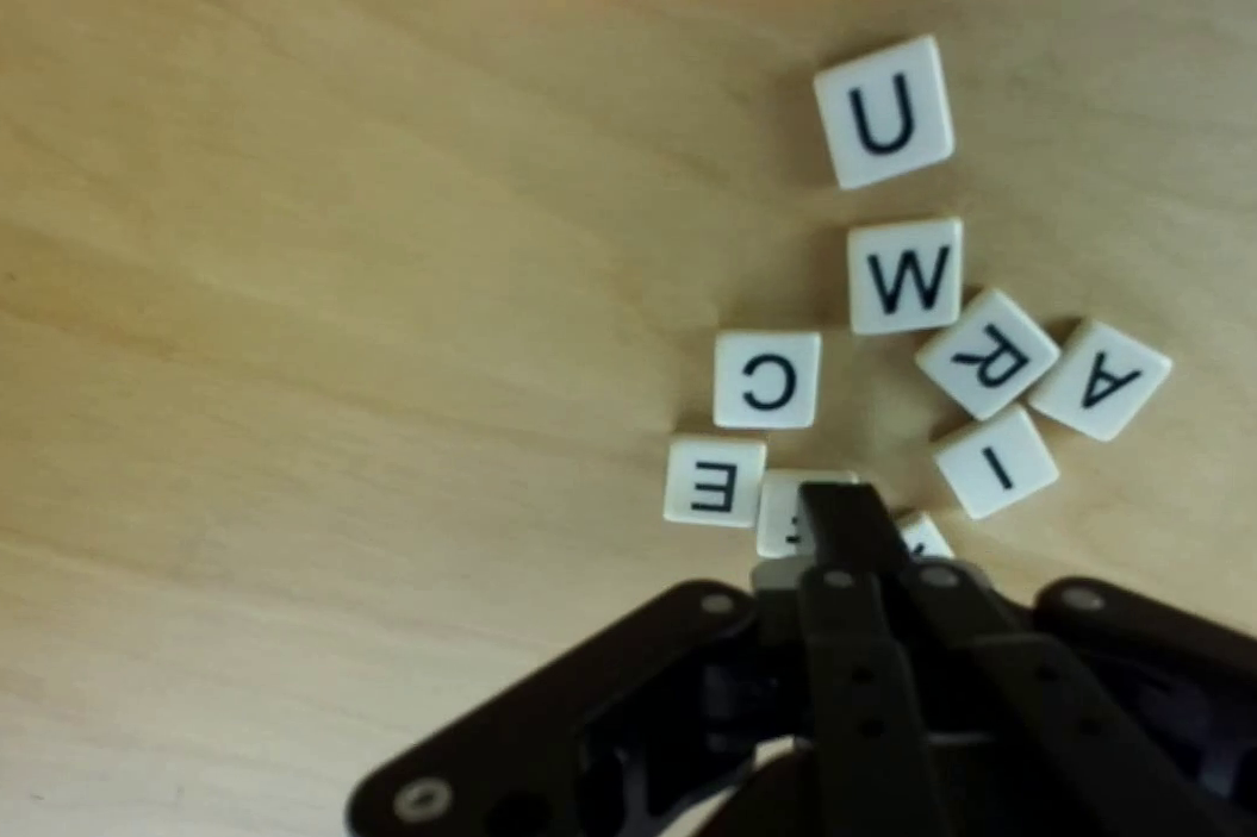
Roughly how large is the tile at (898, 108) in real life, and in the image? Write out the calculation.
True size ~ 1.9 cm
Endpoints: (825, 130), (947, 95)
Apparent size = sqrt((947 - 825)**2 + (130 - 95)**2) = 127 px
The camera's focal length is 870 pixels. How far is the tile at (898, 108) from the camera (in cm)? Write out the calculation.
Distance from the camera = focal length * true size / apparent size = 870 * 1.9 / 127 = 13.0 cm
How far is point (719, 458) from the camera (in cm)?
16.7
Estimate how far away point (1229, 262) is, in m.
0.151
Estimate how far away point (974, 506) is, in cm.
17.1
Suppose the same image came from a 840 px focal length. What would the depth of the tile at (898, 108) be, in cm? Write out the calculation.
Distance from the camera = focal length * true size / apparent size = 840 * 1.9 / 127 = 12.6 cm
